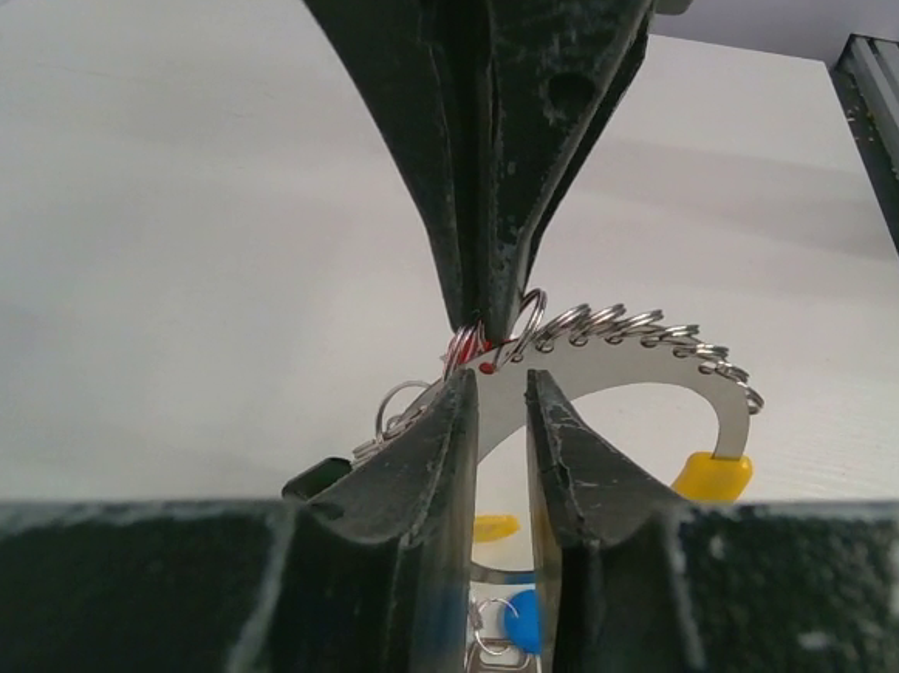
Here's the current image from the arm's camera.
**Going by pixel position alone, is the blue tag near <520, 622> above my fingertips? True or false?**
False.

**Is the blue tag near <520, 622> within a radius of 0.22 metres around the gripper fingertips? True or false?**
True.

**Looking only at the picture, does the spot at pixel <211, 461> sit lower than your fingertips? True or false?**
True.

